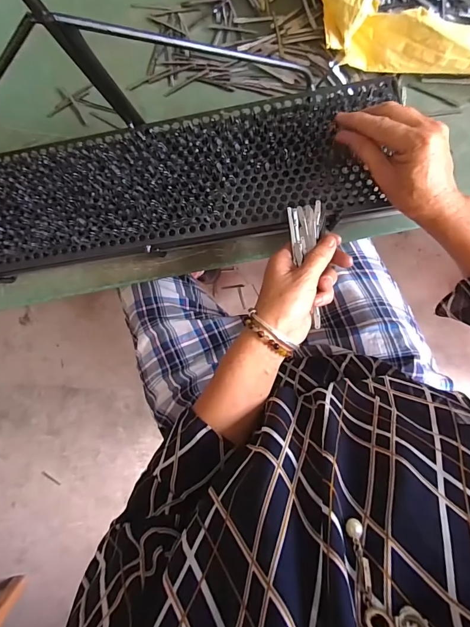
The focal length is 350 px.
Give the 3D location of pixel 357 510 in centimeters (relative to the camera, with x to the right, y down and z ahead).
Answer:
(8.1, 12.4, 25.2)

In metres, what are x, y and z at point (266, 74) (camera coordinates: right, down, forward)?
(0.042, -0.326, 0.434)

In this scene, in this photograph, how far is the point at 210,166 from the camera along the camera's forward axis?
1.227ft

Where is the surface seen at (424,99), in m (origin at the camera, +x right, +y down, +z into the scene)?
(0.241, -0.276, 0.412)

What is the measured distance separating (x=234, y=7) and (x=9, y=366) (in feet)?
4.014

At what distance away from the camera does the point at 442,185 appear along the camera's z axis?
29.5 centimetres

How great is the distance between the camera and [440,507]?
24.0 centimetres

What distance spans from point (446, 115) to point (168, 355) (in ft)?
1.603

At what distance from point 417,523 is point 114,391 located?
1.061 meters

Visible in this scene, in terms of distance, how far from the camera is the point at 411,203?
12.16 inches

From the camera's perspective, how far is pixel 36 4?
21.8 cm

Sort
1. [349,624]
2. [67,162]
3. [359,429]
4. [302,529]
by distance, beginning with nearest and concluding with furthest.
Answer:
[349,624] → [302,529] → [359,429] → [67,162]

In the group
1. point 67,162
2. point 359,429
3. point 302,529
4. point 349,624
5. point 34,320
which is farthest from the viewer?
point 34,320

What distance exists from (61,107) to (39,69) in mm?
53

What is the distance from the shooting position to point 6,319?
1163 mm

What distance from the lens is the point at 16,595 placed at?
1217 millimetres

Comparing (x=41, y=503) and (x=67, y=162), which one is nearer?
(x=67, y=162)

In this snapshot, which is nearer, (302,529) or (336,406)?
(302,529)

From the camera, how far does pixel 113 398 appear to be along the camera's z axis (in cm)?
117.7

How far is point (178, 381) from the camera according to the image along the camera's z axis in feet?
1.683

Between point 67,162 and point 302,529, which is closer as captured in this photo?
point 302,529

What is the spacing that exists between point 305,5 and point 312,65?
0.265 feet

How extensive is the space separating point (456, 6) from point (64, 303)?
44.67 inches
